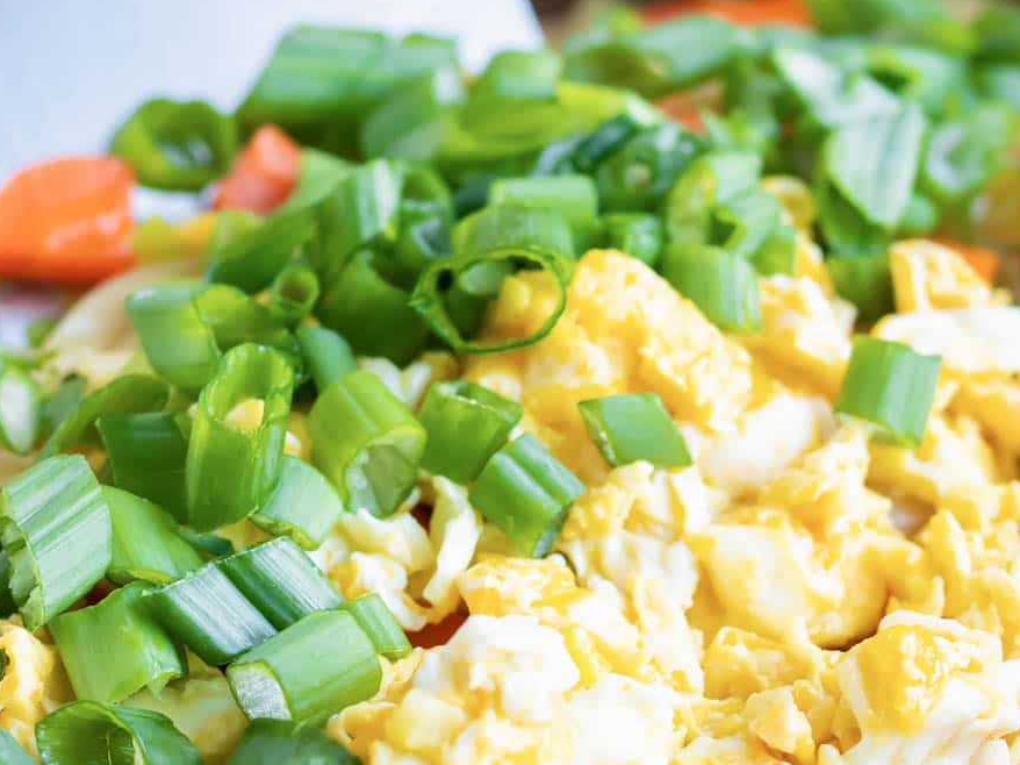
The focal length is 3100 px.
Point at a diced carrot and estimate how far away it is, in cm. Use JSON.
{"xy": [55, 224], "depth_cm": 49.5}
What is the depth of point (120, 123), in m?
0.519
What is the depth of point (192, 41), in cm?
53.1
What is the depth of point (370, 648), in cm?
40.3
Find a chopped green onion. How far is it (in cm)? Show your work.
Location: (336, 80)
Opposite edges: (241, 112), (453, 44)
Size in the image = sqrt((453 - 241)^2 + (112 - 44)^2) = 223 px
Physical size: about 3.6 cm
Depth = focal length * physical size / size in the image = 3100 * 3.6 / 223 = 50.0 cm
